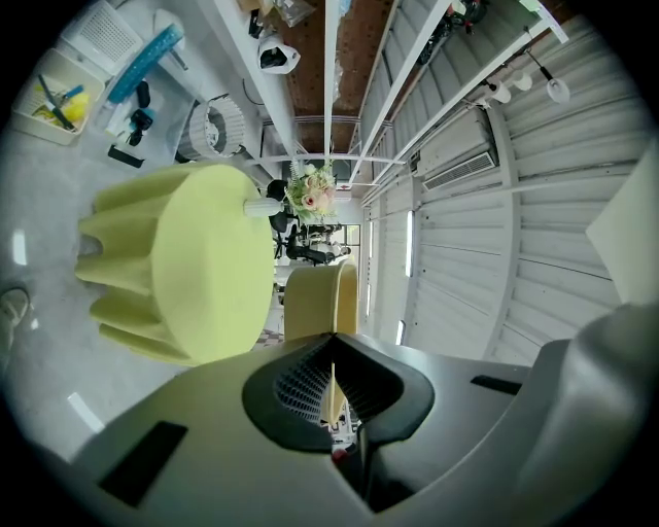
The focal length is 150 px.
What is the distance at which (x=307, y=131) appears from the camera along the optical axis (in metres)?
2.08

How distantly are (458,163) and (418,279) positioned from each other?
7.923 ft

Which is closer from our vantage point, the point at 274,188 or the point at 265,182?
the point at 274,188

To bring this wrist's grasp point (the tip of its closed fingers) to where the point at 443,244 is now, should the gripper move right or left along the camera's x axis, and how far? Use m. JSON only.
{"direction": "right", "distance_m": 1.983}

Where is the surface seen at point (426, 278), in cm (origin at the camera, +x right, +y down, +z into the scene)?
(198.3, 35.1, 290.5)

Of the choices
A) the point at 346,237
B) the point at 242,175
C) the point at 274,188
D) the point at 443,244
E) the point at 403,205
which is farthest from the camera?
the point at 346,237

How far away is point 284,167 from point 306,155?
130.4 cm

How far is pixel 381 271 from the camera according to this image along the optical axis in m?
5.25

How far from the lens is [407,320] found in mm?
3373

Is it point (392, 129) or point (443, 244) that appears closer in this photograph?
point (392, 129)

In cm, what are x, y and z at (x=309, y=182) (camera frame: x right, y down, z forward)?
(-5.8, -21.8, 40.1)

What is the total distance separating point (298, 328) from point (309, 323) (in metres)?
0.01

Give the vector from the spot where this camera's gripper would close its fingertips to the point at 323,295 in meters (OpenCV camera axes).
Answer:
(-0.013, -0.027, 0.009)

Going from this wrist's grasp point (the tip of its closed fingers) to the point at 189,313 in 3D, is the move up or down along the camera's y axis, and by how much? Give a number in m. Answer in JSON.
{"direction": "down", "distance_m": 0.058}

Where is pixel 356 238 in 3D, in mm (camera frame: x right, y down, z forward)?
(927, -816, 5390)

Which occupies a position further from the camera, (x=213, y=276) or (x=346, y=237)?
(x=346, y=237)

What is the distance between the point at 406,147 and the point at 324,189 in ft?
5.83

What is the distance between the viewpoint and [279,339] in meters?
1.17

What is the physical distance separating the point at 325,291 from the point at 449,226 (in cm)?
296.9

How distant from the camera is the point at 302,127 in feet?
6.38

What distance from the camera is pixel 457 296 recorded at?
2040mm

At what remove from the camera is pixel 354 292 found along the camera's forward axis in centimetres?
20.1

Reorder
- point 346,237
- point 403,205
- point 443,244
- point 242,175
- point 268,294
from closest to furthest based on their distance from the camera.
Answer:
point 242,175 < point 268,294 < point 443,244 < point 403,205 < point 346,237

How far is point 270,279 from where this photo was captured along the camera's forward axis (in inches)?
30.05

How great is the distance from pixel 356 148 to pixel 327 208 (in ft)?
6.38

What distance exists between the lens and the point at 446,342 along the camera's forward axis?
7.156ft

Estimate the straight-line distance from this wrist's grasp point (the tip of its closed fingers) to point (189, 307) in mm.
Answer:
345
